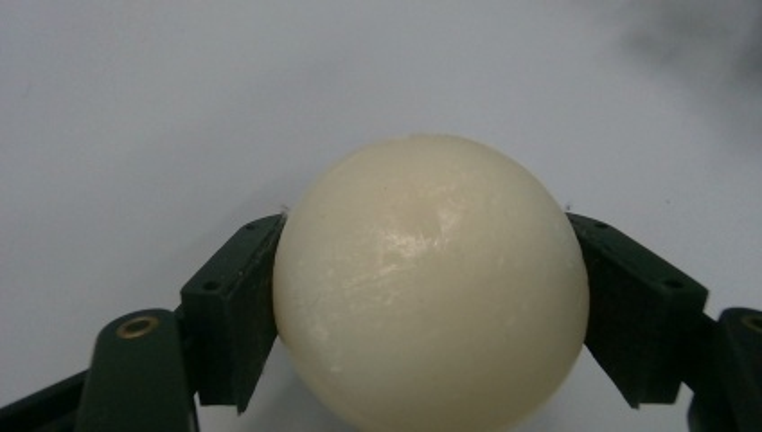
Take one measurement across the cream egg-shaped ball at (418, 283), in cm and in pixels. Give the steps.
Real size ~ 6.2 cm
Endpoints: (274, 283), (586, 283)
Size in pixels = 586 - 274 = 312 px
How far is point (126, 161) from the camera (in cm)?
14.3
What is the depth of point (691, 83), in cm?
17.4
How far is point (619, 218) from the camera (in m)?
0.144
